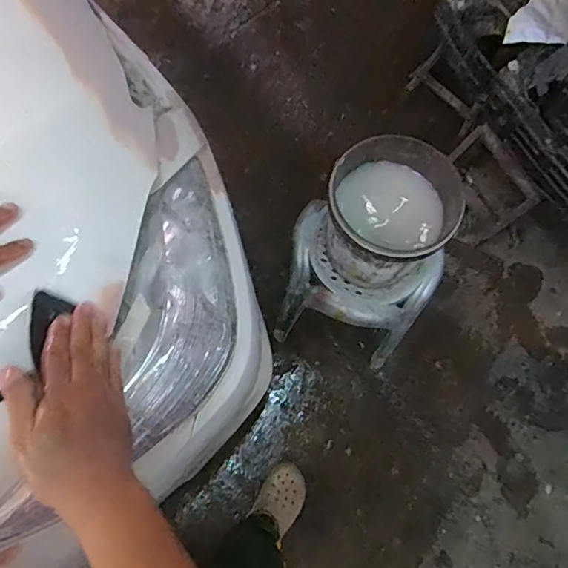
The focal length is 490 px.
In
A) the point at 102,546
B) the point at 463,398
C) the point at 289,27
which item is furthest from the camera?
the point at 289,27

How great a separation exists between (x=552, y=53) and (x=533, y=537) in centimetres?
131.3

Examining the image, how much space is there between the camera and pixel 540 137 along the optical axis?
1.240 metres

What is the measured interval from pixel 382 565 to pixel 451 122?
136.1 cm

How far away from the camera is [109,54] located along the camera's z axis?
636 mm

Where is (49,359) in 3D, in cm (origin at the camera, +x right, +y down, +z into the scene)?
(-20.2, 6.5, 42.1)

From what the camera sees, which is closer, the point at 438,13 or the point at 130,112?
the point at 130,112

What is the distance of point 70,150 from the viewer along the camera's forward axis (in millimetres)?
544

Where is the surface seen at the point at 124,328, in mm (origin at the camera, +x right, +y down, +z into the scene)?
(-170, 47, 526)

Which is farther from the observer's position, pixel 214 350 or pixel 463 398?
pixel 463 398

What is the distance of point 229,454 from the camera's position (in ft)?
4.608

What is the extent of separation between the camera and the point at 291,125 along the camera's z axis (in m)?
1.815

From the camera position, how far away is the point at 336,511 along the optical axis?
52.84 inches

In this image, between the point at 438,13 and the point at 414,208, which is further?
the point at 438,13

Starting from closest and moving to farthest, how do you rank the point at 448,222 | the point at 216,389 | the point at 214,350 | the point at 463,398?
the point at 214,350, the point at 216,389, the point at 448,222, the point at 463,398

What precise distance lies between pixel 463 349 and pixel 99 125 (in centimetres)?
125.8

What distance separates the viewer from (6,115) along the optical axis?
521mm

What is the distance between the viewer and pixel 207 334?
0.590 meters

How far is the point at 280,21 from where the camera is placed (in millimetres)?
1851

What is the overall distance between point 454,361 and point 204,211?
40.47 inches

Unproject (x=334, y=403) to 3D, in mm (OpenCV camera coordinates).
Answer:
(146, 346, 1428)

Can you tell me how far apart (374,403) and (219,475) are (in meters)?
0.490

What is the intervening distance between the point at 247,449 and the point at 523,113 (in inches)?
46.66
